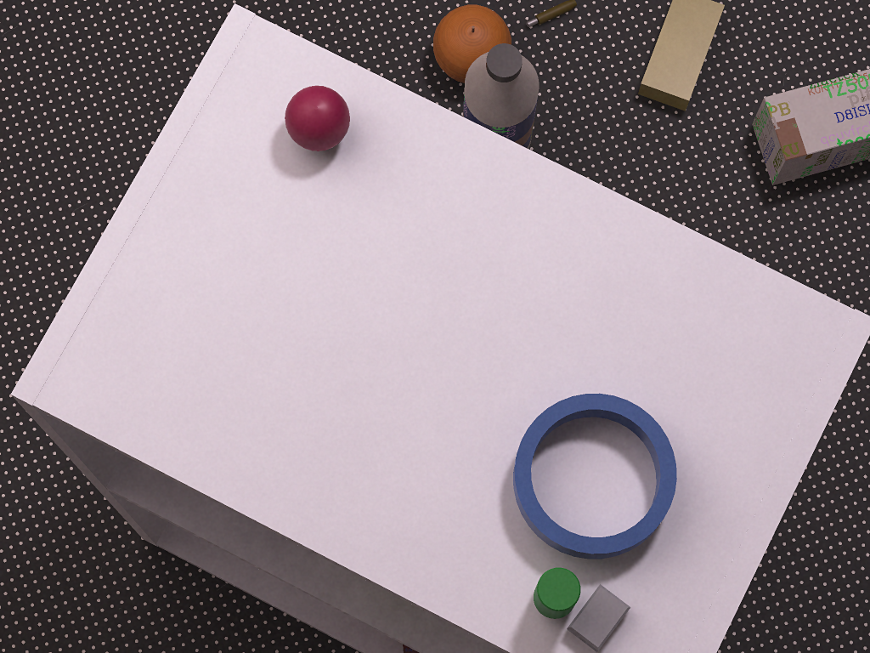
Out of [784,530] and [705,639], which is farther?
[784,530]

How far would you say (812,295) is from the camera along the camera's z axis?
4.370 ft

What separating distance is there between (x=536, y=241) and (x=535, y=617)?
22.9cm

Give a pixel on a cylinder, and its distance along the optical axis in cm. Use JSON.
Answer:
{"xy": [556, 593], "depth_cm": 124.6}

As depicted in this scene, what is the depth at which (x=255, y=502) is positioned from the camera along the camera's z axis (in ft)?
4.269

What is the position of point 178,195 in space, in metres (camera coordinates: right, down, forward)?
(-0.158, -0.080, 1.345)

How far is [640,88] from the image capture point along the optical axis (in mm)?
2017

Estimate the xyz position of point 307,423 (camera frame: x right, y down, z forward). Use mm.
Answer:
(-77, 58, 1312)

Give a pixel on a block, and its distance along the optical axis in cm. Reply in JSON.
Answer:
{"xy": [680, 51], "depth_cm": 201.1}

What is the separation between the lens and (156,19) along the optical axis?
2047mm

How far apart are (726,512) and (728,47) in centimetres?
83.6

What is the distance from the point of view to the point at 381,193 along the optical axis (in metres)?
1.346

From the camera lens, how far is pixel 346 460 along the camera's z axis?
130.7cm

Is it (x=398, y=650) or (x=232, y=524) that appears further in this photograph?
(x=398, y=650)

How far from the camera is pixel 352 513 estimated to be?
130.0 centimetres

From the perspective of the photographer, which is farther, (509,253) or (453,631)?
(453,631)

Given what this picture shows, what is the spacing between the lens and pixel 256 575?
1.912m

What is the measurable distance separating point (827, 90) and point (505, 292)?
2.363 feet

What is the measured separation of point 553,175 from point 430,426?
0.573 feet
